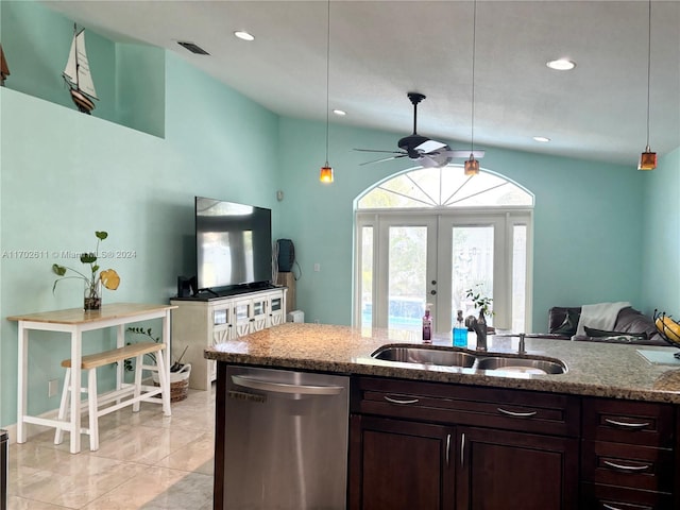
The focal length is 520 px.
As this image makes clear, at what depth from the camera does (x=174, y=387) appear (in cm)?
468

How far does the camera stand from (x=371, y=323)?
7367mm

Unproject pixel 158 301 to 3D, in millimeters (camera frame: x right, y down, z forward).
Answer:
(-1807, 461, 5148)

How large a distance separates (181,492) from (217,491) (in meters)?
0.69

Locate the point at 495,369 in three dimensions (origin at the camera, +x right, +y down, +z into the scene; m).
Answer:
(0.76, 0.56, 2.51)

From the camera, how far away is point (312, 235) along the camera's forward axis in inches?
294

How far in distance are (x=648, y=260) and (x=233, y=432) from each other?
536cm

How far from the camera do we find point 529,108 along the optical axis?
4.45 meters

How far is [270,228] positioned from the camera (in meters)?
6.61

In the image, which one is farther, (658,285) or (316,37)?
(658,285)

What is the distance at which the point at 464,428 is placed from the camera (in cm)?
211

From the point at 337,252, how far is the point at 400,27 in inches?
171

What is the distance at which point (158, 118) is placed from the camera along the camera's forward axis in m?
5.12

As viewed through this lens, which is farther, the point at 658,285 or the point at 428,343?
the point at 658,285

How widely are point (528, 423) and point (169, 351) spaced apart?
3492 millimetres

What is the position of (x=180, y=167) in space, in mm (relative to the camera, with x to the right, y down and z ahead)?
(-1670, -915, 5391)

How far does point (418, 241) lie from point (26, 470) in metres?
5.21

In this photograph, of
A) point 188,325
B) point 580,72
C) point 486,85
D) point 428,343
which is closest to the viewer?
point 428,343

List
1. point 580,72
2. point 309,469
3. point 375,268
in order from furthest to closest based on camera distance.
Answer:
point 375,268
point 580,72
point 309,469

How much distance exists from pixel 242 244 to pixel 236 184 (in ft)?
3.11

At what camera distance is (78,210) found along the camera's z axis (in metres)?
4.21

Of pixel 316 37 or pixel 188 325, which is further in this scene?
pixel 188 325

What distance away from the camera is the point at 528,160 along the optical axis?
6.60 m
